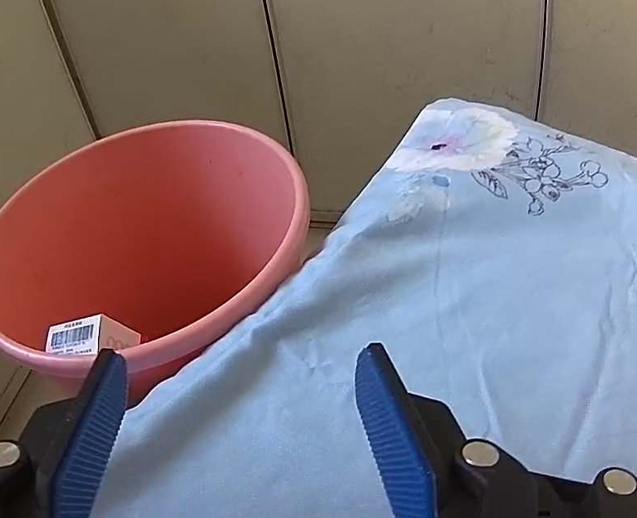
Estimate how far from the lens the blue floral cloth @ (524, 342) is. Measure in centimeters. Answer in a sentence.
Relative to the camera, the blue floral cloth @ (524, 342) sits at a depth of 22.1 cm.
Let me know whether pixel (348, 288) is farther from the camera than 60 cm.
no
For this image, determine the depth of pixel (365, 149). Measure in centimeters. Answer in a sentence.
Looking through the camera, pixel (365, 149) is about 80.4 cm away.
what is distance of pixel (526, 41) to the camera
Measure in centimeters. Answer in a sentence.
In camera coordinates, pixel (526, 41) has a depth of 61.6 cm.
